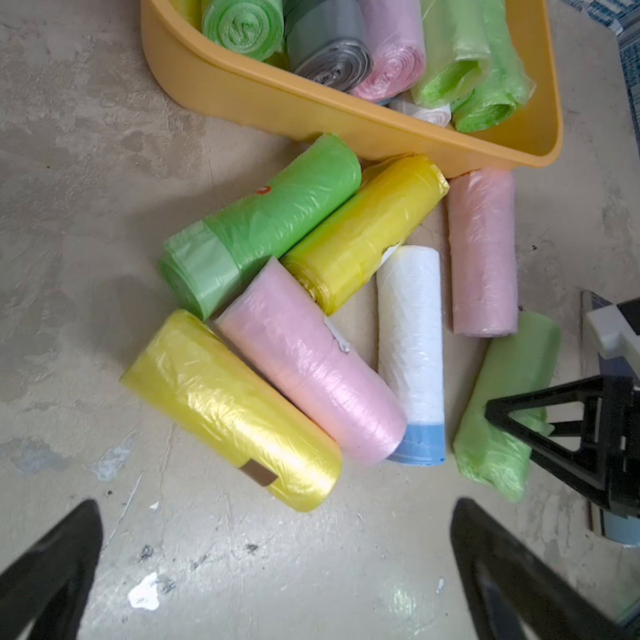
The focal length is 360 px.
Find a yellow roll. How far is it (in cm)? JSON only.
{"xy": [232, 409], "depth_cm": 18.4}
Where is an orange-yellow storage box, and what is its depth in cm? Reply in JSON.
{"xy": [283, 105], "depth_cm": 20.9}
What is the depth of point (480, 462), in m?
0.272
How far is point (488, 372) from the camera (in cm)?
30.7
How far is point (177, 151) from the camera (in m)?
0.233
